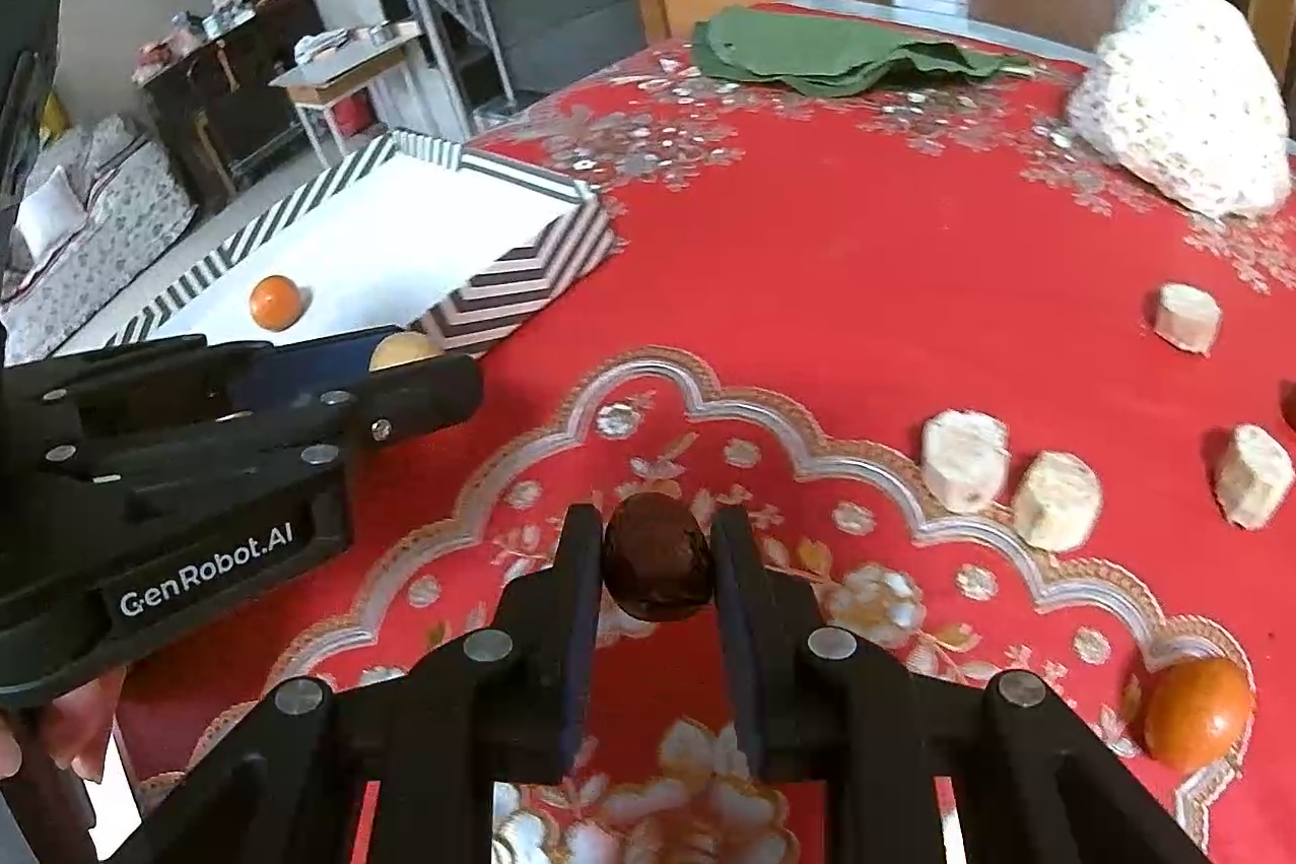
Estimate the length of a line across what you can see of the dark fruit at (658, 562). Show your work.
Actual size ≈ 2.5 cm
Edges: (658, 492), (658, 621)
Apparent size = 621 - 492 = 129 px
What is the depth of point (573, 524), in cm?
11.2
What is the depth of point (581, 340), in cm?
26.4
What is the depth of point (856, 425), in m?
0.209
